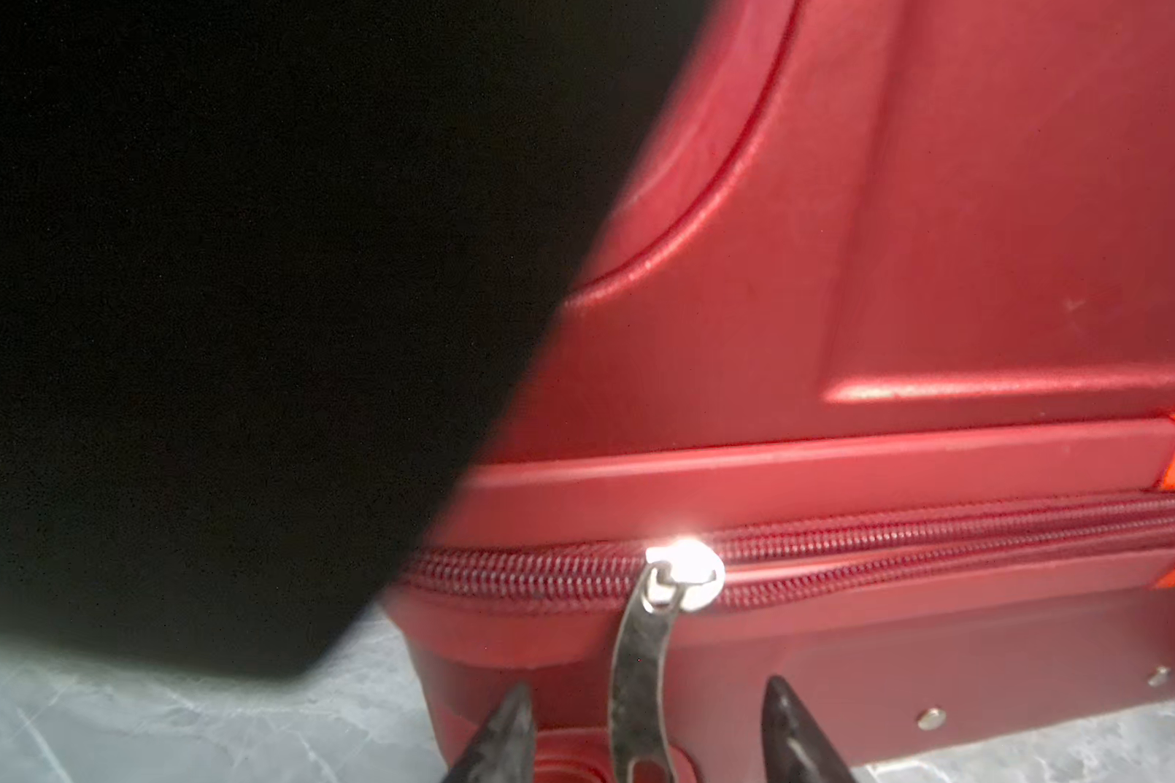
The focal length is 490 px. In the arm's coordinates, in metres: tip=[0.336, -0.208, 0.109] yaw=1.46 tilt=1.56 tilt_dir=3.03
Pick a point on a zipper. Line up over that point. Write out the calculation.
Zipper: pixel (963, 538)
Going straight down, the gripper lands at: (648, 697)
Offset right in the picture ≈ 0.064 m
Offset up in the picture ≈ 0.019 m
Picture right, in the arm's axes = (cos(yaw), sin(yaw)) = (cos(1.46), sin(1.46)) = (0.111, 0.994)
Picture up, in the arm's axes = (-sin(yaw), cos(yaw)) = (-0.994, 0.111)
Move = offset right × picture right + offset up × picture up = 0.064 × (0.111, 0.994) + 0.019 × (-0.994, 0.111) = (-0.012, 0.066) m
New position = tip + move = (0.336, -0.208) + (-0.012, 0.066) = (0.324, -0.142) m
Distance to move = √((-0.012)² + 0.066²) = 0.067 m
Already lined up (within 0.02 m)? 0.067 ≥ 0.02, so no
